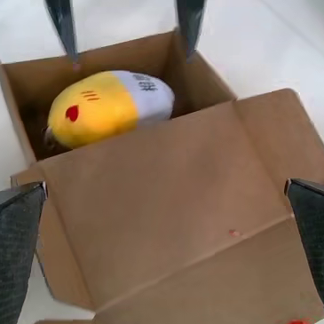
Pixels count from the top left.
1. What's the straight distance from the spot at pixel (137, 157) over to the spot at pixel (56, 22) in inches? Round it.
4 inches.
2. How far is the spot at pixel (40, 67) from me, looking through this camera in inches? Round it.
10 inches.
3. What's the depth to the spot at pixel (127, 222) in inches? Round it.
8 inches.
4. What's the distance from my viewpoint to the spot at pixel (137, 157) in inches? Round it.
9 inches.
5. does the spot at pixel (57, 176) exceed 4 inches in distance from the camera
Yes.
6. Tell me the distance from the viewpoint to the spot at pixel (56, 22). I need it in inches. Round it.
8 inches.
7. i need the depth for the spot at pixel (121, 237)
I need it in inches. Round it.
8 inches.
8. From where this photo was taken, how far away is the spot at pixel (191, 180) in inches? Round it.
9 inches.
